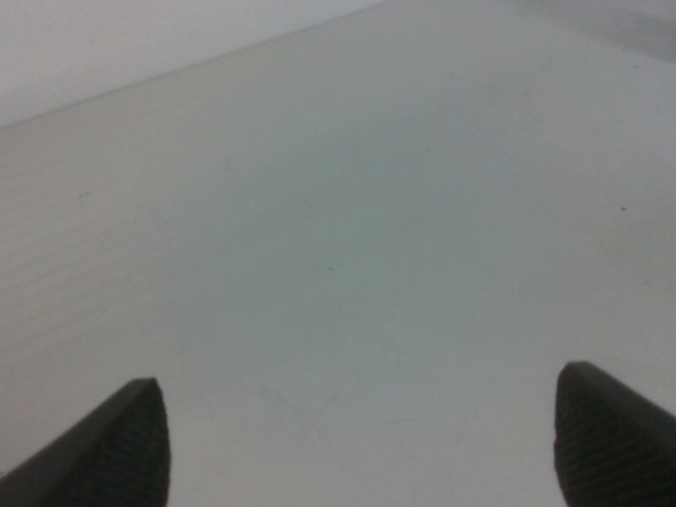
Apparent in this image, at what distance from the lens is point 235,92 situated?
2.004ft

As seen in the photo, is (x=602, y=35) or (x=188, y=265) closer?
(x=188, y=265)

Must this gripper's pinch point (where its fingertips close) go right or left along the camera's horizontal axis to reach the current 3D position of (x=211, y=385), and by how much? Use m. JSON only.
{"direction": "left", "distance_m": 0.086}

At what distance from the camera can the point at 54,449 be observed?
3.54 inches

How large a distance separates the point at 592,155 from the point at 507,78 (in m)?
0.126

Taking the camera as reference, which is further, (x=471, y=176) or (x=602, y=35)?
(x=602, y=35)

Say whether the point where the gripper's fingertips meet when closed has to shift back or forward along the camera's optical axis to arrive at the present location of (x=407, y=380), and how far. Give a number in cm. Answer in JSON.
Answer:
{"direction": "forward", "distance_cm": 28.0}

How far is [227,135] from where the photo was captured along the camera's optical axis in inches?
22.44

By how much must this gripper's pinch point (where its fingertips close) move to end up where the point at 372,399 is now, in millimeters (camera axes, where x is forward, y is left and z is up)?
(273, -16, -59)

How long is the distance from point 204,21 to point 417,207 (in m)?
0.275

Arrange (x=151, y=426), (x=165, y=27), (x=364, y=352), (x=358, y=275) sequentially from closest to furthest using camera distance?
(x=151, y=426) < (x=364, y=352) < (x=358, y=275) < (x=165, y=27)

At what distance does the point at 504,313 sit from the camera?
1.400ft

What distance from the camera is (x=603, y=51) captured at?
0.615 meters

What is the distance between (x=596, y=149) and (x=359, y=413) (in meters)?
0.303

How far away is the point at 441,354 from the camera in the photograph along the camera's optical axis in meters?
0.410

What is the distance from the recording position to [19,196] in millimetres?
538

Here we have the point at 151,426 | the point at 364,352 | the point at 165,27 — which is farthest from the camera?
the point at 165,27

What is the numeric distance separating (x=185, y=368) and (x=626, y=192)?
1.153ft

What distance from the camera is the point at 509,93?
1.920ft

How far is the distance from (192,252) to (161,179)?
9.0cm

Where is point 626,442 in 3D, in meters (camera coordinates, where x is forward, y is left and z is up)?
(0.093, -0.042, -0.028)

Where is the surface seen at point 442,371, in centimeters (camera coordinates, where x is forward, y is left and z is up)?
(40.2, -6.6, -7.4)

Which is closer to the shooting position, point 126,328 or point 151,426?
point 151,426

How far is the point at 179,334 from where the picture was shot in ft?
1.434

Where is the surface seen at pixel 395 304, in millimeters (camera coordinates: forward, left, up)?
(438, -39, -35)

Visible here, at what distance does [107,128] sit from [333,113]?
0.206m

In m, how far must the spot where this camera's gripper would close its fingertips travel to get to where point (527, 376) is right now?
0.300
